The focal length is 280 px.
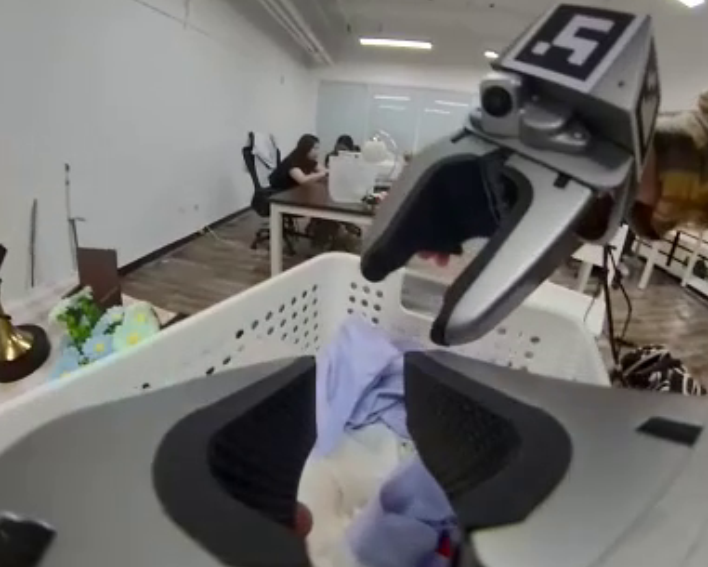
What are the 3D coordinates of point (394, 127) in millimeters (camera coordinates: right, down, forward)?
(658, -2398, 3880)

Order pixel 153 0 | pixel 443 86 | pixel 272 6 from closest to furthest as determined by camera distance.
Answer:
1. pixel 153 0
2. pixel 272 6
3. pixel 443 86

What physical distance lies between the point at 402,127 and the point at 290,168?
2743 mm

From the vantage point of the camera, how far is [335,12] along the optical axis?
9.008 feet

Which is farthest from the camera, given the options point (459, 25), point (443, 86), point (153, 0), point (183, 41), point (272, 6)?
point (443, 86)

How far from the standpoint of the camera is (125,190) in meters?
1.47

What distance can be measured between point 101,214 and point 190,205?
0.86m

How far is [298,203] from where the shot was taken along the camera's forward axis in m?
1.31

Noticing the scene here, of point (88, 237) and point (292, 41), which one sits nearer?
point (88, 237)

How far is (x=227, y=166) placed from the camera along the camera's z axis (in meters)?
2.50

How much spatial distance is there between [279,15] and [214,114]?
1.38 meters

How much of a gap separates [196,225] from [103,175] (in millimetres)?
1032

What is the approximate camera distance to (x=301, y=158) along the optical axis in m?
1.93

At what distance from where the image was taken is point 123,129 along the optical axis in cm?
128.8

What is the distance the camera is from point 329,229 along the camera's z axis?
2.25m

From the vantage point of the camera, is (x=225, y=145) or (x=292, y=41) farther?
(x=292, y=41)

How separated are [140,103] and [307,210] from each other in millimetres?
1439

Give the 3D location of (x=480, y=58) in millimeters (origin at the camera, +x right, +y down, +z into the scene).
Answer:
(2009, -3346, 3219)

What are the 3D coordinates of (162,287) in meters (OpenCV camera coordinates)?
(-1.267, 0.072, 1.676)

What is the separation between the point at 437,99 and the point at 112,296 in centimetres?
461.7

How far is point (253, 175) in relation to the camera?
213.7cm

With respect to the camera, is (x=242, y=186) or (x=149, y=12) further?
(x=242, y=186)

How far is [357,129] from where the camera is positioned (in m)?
3.98
